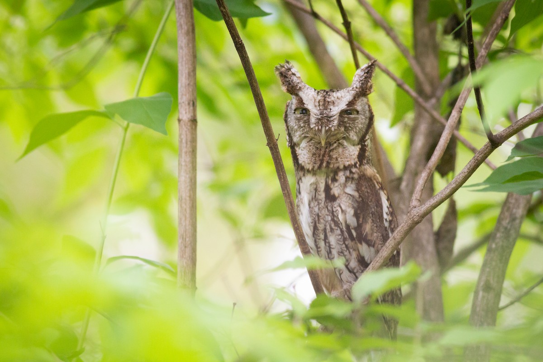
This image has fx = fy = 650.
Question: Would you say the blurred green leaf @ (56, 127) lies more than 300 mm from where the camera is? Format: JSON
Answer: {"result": true}

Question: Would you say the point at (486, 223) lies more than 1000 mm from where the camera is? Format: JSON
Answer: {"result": false}

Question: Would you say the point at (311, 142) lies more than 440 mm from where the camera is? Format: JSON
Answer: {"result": true}

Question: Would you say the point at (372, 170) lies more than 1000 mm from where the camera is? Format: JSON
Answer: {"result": false}

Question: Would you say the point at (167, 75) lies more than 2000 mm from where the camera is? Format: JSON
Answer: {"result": false}

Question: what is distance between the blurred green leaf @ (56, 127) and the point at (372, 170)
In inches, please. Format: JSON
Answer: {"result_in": 10.8}

